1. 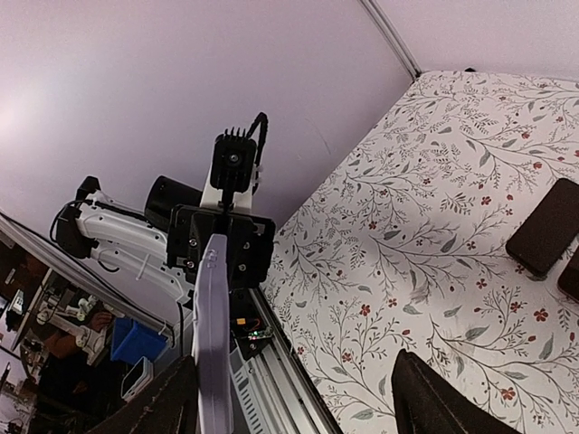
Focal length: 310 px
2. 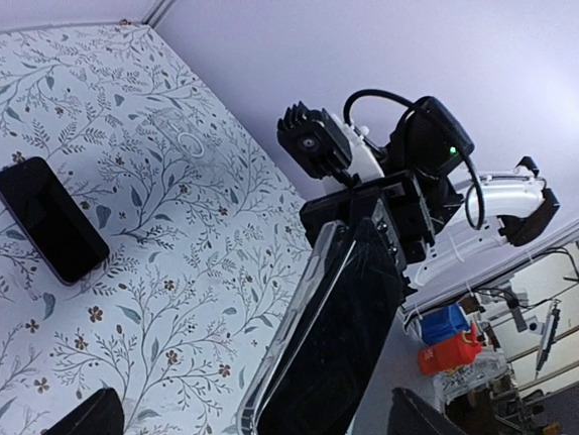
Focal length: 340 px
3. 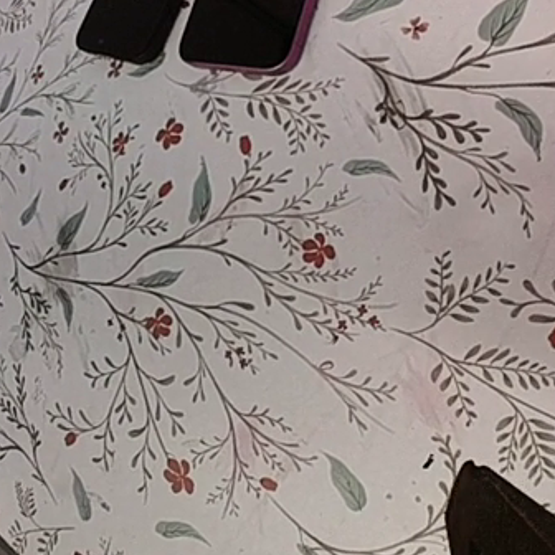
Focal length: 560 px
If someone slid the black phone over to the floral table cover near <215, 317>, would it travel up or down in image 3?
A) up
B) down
B) down

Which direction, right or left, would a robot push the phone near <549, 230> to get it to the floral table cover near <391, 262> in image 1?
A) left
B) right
A) left

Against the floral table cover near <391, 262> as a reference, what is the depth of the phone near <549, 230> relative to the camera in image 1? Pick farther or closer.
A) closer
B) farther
A) closer

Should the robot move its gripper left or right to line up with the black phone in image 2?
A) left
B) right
A) left

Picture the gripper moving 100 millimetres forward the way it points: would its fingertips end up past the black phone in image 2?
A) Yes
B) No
B) No

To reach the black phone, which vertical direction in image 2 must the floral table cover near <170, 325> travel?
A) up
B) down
A) up

